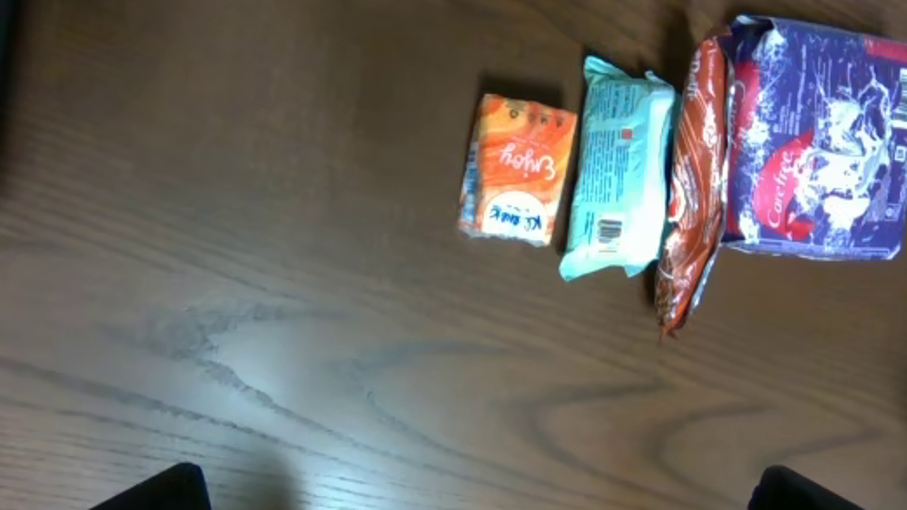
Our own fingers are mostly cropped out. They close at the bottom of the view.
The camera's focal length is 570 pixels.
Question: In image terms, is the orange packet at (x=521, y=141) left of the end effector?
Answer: no

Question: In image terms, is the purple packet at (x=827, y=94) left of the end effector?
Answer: no

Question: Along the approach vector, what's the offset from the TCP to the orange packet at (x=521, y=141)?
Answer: It's 23.7 centimeters.

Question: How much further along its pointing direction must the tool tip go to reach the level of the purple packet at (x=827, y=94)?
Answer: The purple packet at (x=827, y=94): 25.7 centimeters.

